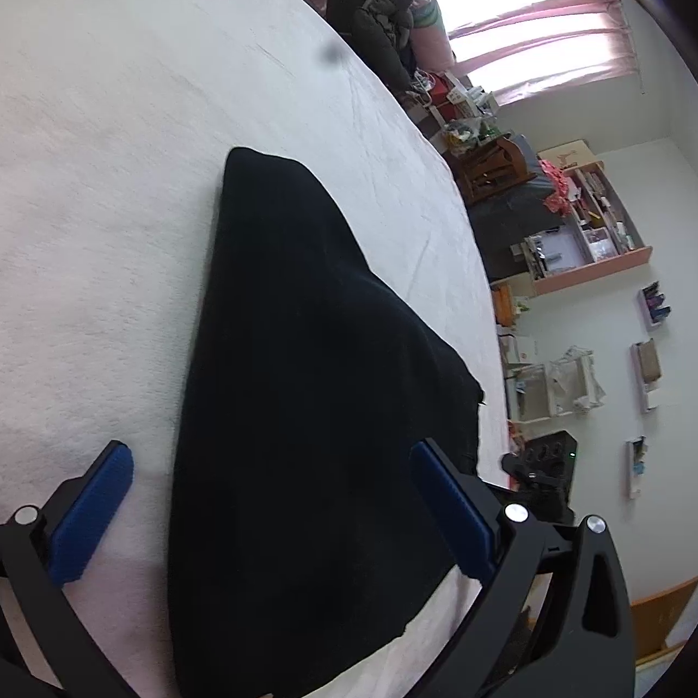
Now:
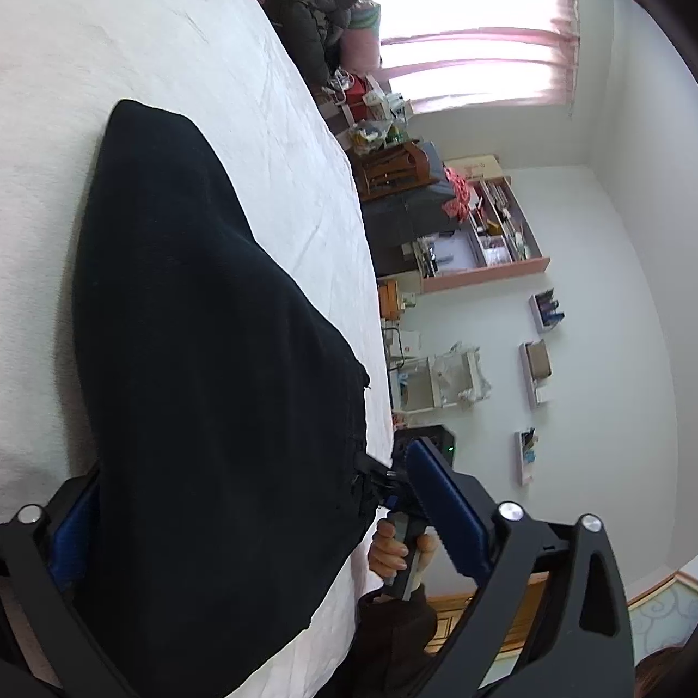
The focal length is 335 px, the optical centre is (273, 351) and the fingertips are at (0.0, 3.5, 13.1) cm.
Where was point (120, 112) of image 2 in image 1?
[233, 162]
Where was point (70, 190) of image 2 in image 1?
[196, 244]
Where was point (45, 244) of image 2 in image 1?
[182, 295]
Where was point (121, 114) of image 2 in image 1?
[235, 163]
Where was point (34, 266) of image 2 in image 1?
[174, 317]
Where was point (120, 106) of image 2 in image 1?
[233, 155]
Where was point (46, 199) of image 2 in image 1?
[176, 254]
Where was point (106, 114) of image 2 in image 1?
[219, 165]
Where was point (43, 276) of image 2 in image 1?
[183, 325]
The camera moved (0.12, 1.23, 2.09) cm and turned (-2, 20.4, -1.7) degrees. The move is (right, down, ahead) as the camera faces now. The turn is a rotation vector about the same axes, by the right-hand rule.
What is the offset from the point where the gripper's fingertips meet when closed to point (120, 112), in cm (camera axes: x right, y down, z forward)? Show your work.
Match in image 1: (233, 162)
Lens distortion: too large to triangulate
Depth ≈ 13.0 cm
Right of the camera ≈ -8.1 cm
Down from the camera ≈ -12.6 cm
From the fingertips = (right, down, depth) - fingertips = (-8.1, -12.6, 13.0) - (0.0, 3.5, 13.1) = (-8.1, -16.1, -0.1) cm
Would closing now pinch that exact spot? no
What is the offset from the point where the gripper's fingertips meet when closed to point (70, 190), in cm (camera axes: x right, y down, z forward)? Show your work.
Match in image 1: (196, 244)
Lens distortion: too large to triangulate
Depth ≈ 13.7 cm
Right of the camera ≈ -10.7 cm
Down from the camera ≈ -8.4 cm
From the fingertips = (right, down, depth) - fingertips = (-10.7, -8.4, 13.7) - (0.0, 3.5, 13.1) = (-10.7, -11.9, 0.6) cm
Would closing now pinch that exact spot? no
